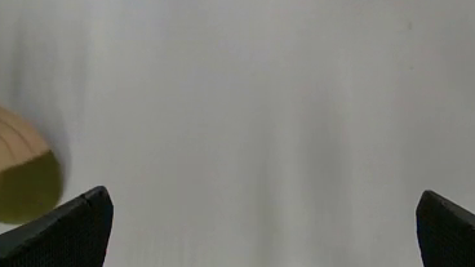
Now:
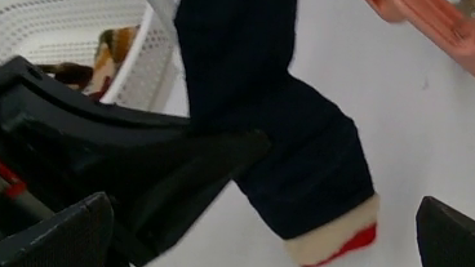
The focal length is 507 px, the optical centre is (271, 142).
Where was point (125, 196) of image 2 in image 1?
moved
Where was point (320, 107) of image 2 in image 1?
moved
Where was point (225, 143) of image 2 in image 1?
moved
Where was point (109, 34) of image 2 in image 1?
out of view
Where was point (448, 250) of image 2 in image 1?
on the gripper
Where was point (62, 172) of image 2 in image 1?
moved
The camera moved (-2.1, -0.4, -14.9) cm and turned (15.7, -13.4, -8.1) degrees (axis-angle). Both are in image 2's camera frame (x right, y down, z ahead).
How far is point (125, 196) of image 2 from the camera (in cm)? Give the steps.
Same point in image 1: it moved, so can't triangulate
Estimated depth ≈ 22.1 cm
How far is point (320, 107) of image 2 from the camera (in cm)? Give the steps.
Same point in image 1: it moved, so can't triangulate
Estimated depth ≈ 26.4 cm
